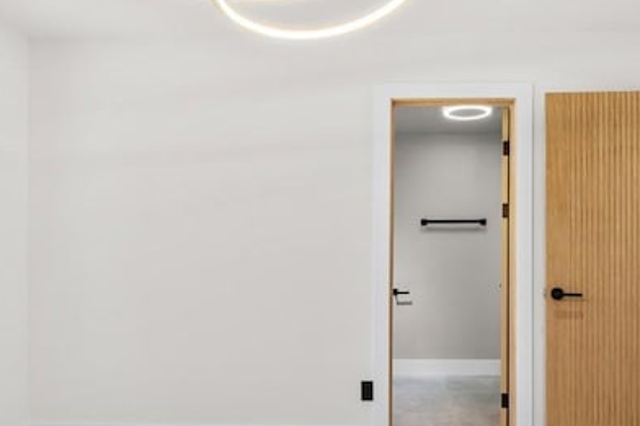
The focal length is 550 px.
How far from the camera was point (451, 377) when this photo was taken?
5.10m

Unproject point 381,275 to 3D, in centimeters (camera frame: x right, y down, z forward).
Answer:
(37, 37, 326)

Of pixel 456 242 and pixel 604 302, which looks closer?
pixel 604 302

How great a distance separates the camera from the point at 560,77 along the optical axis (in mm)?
3195

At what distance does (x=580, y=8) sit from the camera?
9.45 ft

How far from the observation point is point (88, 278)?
3529 millimetres

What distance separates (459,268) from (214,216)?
280 centimetres

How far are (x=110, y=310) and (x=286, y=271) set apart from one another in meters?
1.11

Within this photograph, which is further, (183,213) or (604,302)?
(183,213)

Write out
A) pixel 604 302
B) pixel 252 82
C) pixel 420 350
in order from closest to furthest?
pixel 604 302, pixel 252 82, pixel 420 350

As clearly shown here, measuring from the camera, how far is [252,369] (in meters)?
3.34

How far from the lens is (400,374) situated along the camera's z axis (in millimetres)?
5274

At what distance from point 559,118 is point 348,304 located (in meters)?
1.63

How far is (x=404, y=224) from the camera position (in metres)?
5.41

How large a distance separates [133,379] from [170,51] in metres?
2.01

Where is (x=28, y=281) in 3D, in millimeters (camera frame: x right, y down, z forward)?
(-1757, 429, 3559)

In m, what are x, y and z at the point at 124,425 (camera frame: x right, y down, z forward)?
(-1.17, 1.29, 3.40)

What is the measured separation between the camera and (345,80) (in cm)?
338

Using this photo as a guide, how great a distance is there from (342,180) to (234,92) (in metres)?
0.85

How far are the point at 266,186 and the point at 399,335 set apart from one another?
262 centimetres

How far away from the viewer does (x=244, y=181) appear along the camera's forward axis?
3423mm

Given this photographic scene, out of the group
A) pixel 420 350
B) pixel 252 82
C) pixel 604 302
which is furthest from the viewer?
pixel 420 350
